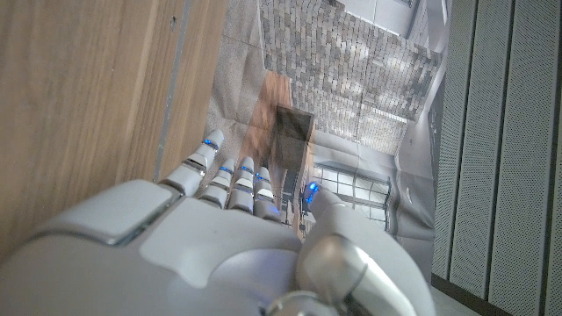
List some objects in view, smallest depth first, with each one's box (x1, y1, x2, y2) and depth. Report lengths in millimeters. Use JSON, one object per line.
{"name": "gray perforated panel", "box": [450, 0, 512, 298], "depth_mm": 1175}
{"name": "gray perforated panel", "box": [432, 0, 476, 278], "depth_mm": 1364}

